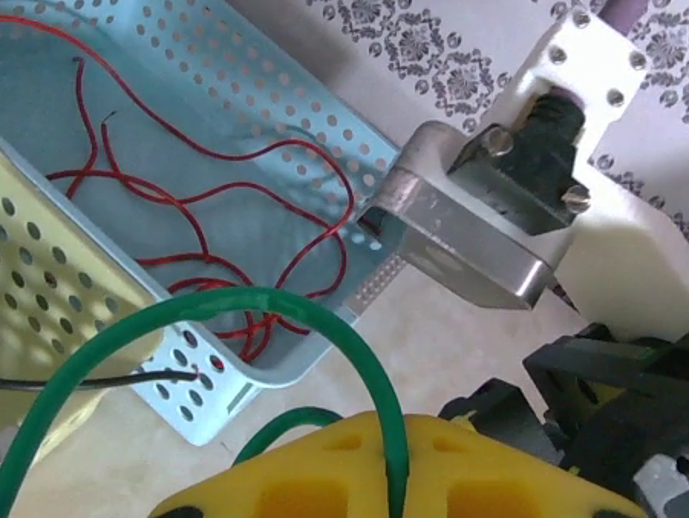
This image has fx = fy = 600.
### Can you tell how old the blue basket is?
No, I can't tell its age.

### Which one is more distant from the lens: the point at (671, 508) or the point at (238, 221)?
the point at (238, 221)

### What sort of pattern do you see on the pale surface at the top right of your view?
Dark, ornate floral-style motifs

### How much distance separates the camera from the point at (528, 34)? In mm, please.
508 mm

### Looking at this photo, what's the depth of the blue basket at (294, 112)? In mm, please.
414 mm

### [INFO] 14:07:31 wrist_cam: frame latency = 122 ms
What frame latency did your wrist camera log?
122 ms

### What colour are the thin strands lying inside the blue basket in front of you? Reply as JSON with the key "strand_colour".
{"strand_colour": "red"}

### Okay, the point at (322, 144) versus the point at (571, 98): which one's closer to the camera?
the point at (571, 98)

